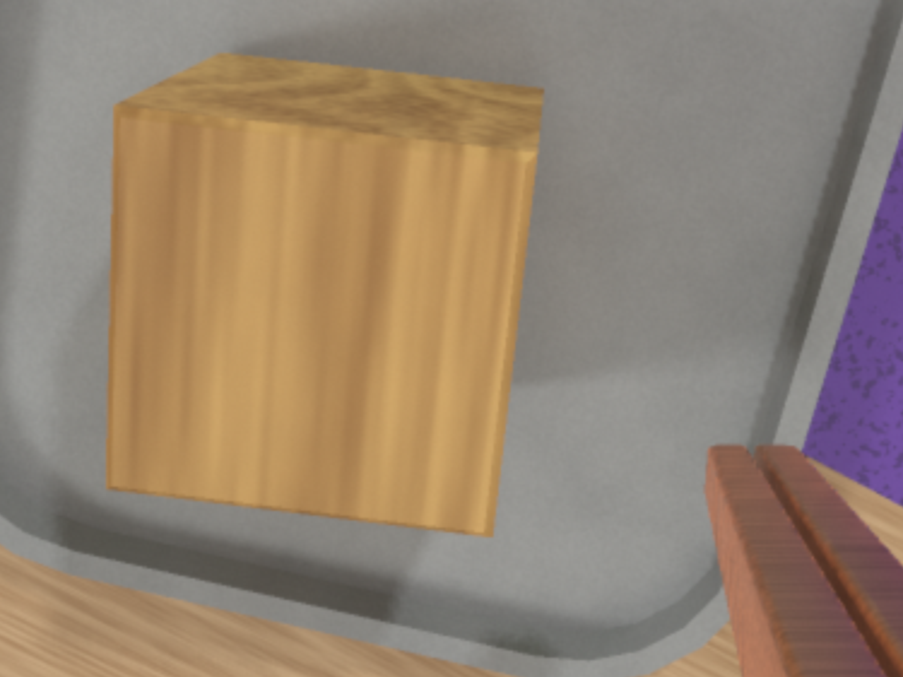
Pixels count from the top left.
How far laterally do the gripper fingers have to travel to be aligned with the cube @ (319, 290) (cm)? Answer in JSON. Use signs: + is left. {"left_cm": 4.9}
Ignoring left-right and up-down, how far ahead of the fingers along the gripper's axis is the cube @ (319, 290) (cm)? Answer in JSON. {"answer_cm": 1.2}
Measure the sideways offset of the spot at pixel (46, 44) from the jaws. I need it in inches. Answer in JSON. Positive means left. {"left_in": 3.8}
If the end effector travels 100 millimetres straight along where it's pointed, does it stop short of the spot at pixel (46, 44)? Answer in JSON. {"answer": false}
